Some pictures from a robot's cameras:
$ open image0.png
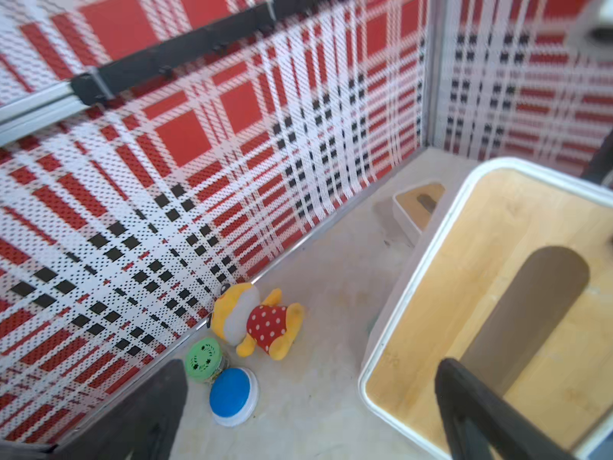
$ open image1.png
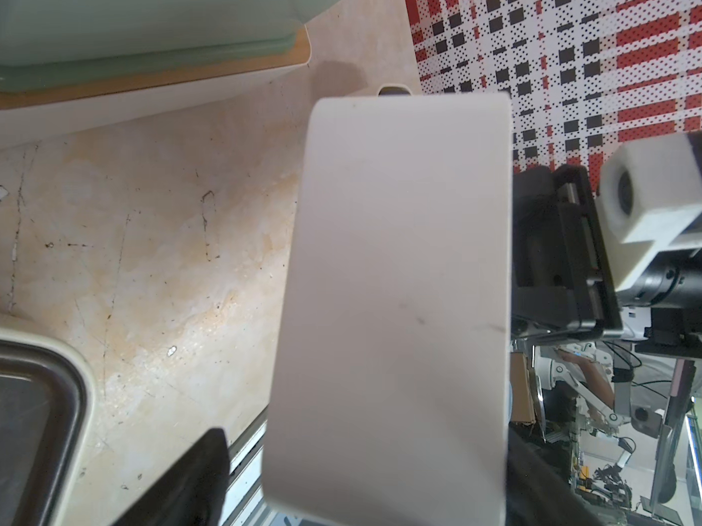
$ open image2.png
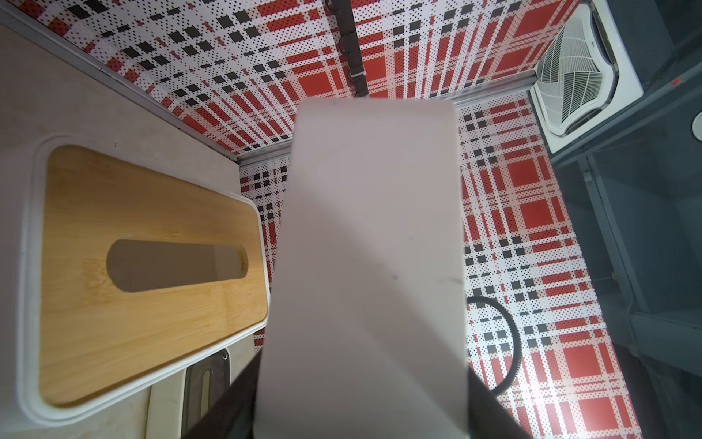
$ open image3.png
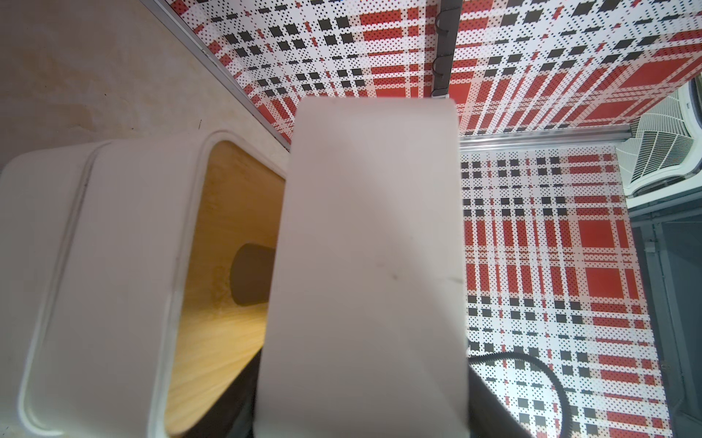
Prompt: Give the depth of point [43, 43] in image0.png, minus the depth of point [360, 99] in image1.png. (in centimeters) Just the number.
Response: 19.9

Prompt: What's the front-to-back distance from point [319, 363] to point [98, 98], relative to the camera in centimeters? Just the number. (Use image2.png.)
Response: 36.1

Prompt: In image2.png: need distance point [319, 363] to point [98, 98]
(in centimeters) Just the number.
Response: 61.4

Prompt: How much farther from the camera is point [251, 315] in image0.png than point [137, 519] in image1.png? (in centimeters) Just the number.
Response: 44.1

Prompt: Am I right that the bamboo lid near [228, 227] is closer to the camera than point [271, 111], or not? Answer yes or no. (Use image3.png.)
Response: yes

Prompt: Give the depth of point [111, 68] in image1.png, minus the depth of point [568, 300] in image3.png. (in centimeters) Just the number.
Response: -45.6

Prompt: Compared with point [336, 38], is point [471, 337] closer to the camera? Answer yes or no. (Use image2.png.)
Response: no

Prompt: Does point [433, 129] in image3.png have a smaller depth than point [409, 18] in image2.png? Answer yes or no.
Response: yes

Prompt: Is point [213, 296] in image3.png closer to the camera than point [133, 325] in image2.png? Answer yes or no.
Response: yes

